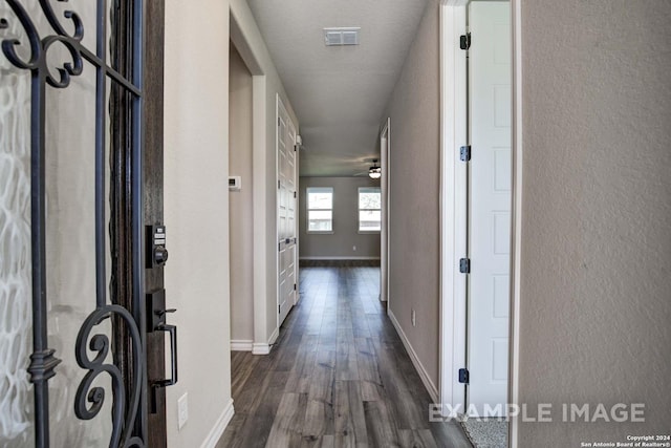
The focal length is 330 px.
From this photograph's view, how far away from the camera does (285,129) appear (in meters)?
3.76

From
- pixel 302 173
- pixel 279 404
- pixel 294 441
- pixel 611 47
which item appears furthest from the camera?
pixel 302 173

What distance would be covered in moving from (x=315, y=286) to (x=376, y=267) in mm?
3303

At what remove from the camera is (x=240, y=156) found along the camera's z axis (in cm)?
290

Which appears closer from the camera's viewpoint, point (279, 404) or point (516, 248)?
point (516, 248)

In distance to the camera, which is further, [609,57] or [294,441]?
[294,441]

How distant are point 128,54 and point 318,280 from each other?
19.8ft

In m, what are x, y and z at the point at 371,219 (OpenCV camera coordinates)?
(1.11, -0.13, 10.24)

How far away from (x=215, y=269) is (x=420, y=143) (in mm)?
1666

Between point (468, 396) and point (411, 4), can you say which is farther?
point (411, 4)

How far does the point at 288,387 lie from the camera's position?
227 centimetres

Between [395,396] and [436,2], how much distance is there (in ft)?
8.11

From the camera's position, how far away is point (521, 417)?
109 centimetres

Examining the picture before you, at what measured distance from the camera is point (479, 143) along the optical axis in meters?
1.85

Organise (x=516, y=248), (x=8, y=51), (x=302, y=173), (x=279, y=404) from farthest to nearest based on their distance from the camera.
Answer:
(x=302, y=173) → (x=279, y=404) → (x=516, y=248) → (x=8, y=51)

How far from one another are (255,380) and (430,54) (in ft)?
8.33

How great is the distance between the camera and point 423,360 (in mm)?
2375

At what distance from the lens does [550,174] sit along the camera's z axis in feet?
3.11

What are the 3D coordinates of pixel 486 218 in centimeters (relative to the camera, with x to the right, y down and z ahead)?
(85, -3, 186)

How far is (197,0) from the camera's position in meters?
1.49

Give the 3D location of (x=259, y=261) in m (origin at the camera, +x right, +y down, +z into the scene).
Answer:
(-0.64, 0.32, 2.83)

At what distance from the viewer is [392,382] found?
2348 mm

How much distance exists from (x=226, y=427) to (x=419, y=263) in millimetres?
1605
